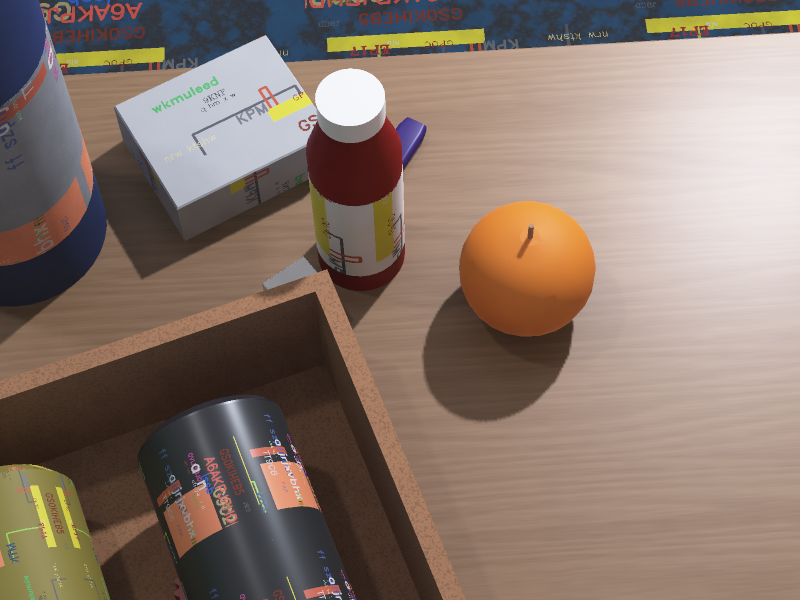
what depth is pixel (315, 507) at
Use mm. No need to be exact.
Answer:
722 millimetres.
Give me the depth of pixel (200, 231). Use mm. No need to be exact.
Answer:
857 millimetres.
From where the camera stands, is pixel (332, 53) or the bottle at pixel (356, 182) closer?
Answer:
The bottle at pixel (356, 182).
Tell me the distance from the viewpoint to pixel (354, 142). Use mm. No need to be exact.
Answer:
739 millimetres.
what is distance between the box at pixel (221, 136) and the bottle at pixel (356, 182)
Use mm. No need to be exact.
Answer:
119 millimetres.
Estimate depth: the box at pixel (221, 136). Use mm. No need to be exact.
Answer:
850 millimetres.
